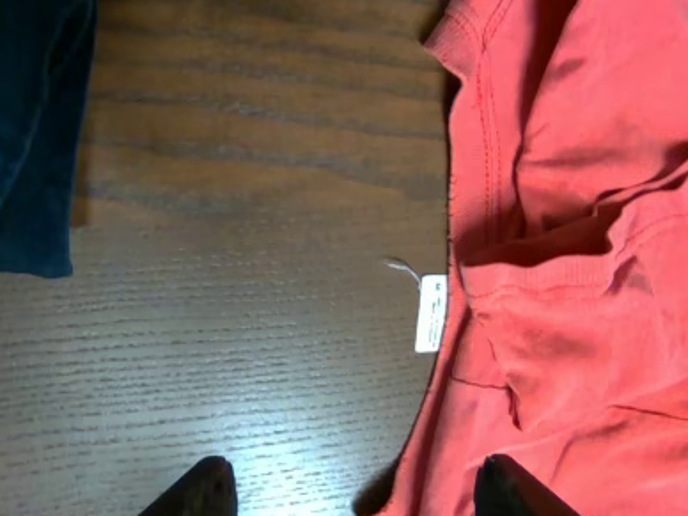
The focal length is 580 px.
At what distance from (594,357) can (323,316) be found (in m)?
0.121

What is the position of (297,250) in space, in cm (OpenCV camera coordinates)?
(-1.7, -0.2, 21.4)

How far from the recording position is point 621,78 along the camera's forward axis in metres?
0.230

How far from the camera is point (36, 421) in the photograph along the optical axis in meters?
0.202

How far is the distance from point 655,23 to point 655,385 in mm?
157

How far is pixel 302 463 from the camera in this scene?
0.231 m

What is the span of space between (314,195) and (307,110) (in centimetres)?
3.0

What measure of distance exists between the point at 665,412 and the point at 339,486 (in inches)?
6.47

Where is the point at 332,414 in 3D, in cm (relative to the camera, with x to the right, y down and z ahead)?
(-0.5, 6.3, 23.0)

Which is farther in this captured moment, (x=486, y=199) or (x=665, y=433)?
(x=665, y=433)

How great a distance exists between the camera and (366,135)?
213 millimetres

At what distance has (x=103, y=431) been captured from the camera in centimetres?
20.8

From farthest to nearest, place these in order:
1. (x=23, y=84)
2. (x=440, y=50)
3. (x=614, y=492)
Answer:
(x=614, y=492) > (x=440, y=50) > (x=23, y=84)

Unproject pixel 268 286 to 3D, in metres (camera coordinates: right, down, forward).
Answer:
(-0.028, 0.011, 0.214)

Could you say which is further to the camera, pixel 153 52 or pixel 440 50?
pixel 440 50

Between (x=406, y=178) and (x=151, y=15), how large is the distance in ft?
0.337

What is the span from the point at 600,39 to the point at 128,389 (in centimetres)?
22.1

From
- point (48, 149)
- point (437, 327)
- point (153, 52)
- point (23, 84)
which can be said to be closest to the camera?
point (23, 84)

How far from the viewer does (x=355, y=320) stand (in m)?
0.225

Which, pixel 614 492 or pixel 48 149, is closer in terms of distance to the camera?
pixel 48 149

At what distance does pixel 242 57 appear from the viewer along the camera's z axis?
0.646ft

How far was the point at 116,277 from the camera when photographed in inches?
7.87

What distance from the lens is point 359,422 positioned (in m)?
0.234
